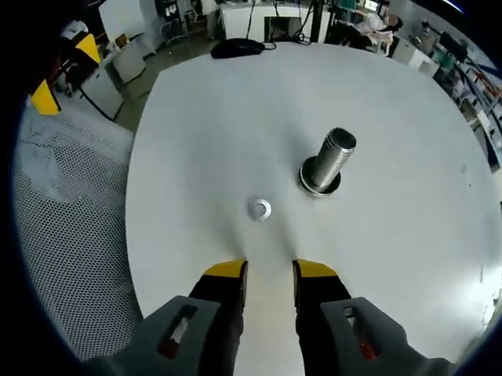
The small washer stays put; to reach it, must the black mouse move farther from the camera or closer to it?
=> closer
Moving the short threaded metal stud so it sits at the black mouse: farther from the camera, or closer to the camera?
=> farther
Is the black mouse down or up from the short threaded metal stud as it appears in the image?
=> up
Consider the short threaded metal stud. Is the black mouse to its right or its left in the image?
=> left
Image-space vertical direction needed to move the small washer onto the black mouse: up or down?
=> up
